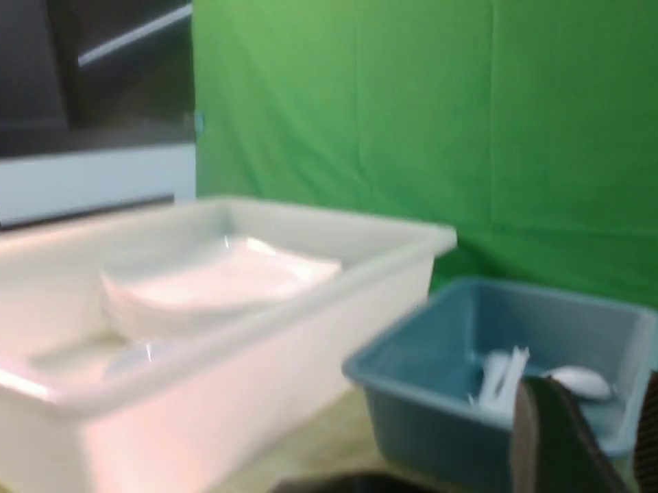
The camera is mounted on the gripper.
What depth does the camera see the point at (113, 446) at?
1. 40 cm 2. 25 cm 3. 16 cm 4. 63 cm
1
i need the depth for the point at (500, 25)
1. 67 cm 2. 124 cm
1
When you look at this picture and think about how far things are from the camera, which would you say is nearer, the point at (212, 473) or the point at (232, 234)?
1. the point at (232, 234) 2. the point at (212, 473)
2
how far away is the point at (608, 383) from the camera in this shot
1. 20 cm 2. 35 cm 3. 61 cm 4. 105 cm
3
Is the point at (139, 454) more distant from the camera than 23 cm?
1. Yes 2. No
1
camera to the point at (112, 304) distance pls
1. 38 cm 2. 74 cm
2
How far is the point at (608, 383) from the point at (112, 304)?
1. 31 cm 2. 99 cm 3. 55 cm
3
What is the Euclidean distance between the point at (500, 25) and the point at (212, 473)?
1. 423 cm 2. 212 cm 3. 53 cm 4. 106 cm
3
